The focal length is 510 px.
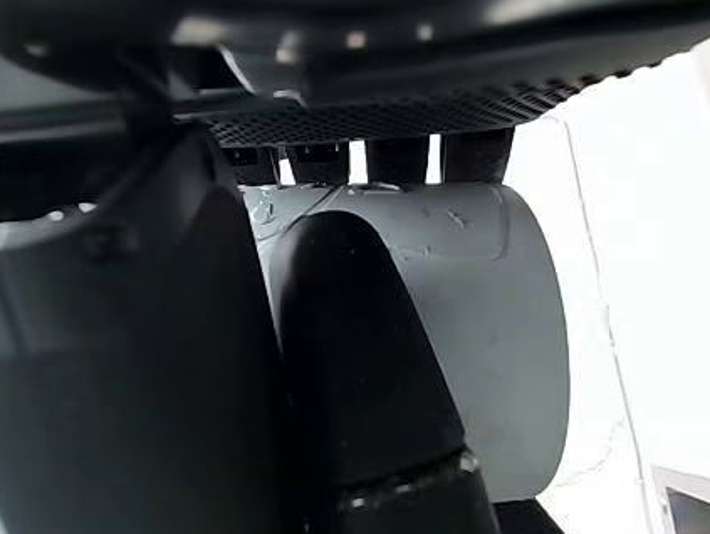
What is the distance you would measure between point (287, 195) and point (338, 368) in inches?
1.86

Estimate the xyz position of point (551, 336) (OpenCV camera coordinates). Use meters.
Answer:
(0.037, 0.013, 0.096)

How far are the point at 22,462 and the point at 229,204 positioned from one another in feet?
0.110

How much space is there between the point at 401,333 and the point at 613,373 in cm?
91.6

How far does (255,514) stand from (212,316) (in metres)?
0.026

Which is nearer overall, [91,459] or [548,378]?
[91,459]

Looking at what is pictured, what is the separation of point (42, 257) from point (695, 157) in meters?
0.467

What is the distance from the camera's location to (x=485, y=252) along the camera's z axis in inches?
3.86

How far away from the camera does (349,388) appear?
0.067 meters

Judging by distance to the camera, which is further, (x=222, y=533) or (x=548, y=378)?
(x=548, y=378)

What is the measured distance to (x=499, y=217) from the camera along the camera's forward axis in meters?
0.102

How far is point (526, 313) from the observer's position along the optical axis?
9.6 cm

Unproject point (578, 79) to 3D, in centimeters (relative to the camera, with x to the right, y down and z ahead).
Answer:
(2.7, -2.3, 6.2)

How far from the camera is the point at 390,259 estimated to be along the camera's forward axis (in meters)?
0.075

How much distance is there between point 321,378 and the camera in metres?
0.068

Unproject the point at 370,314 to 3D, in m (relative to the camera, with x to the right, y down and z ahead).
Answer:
(0.002, 0.007, 0.070)

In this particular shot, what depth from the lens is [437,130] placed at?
3.76 inches

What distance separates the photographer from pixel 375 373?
6.8 centimetres

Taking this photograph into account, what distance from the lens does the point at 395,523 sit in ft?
0.203

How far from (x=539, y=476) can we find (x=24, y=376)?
84 mm
